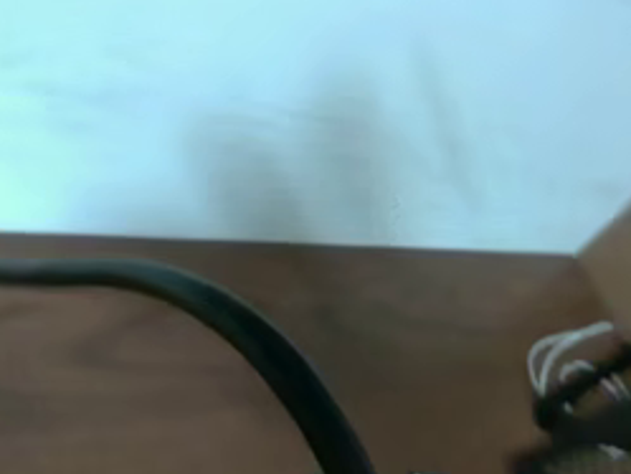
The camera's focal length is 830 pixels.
Operator: Tell me the depth offset from the spot at 307,196 to the spot at 548,216.
Robot: approximately 22.1 cm
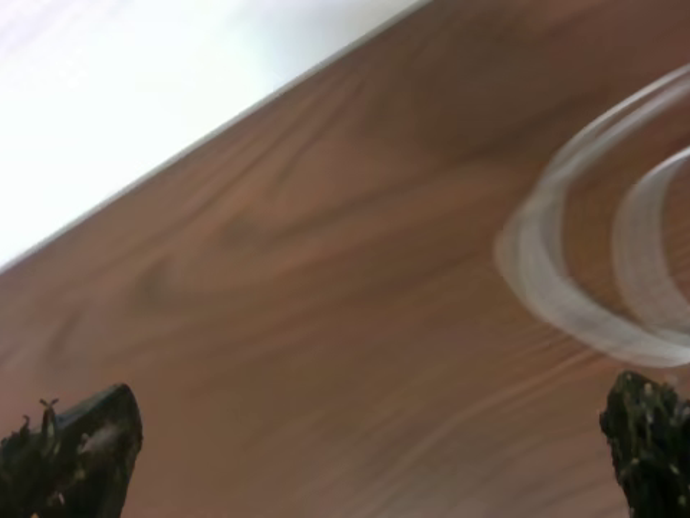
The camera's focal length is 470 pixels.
Operator: Tell me the depth offset from the spot at 670,495 to the spot at 495,187.
Robot: approximately 18.0 cm
